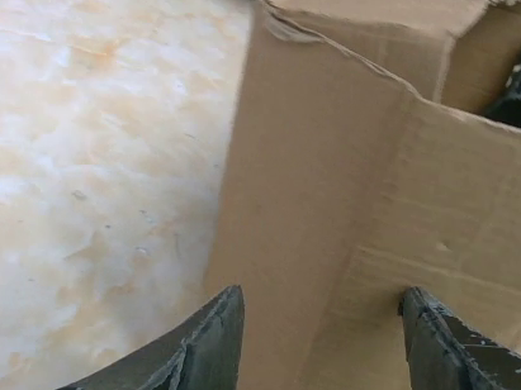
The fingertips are 12.6 cm off the table.
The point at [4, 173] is 0.0 cm above the table.
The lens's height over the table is 22.9 cm.
